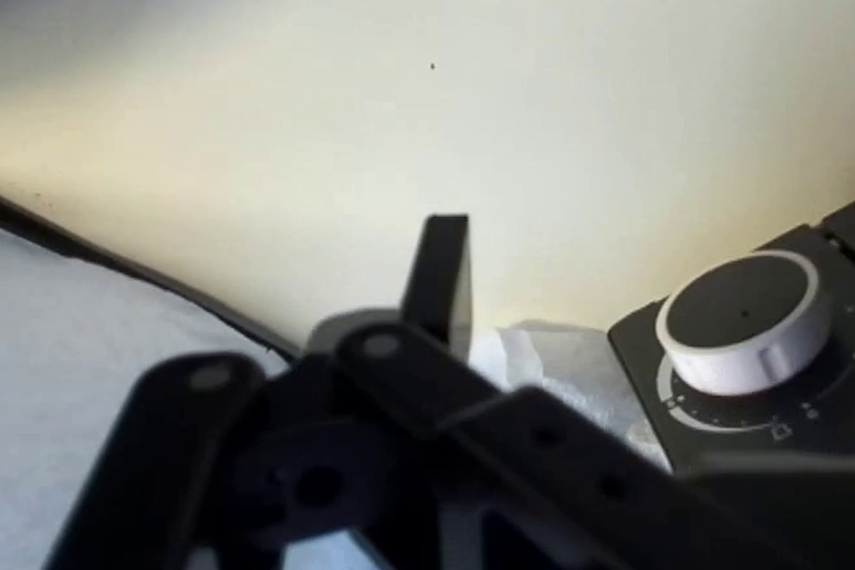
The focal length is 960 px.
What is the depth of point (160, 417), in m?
0.101
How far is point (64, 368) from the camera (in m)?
0.228
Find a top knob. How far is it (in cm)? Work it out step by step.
Position in the image: (748, 315)
Edge pixels: (668, 356), (822, 295)
Size in the image = √((822 − 668)² + (356 − 295)²) = 166 px
Real size ≈ 3.9 cm
Depth = focal length × real size / size in the image = 960 × 3.9 / 166 = 22.6 cm
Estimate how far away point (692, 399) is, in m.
0.236
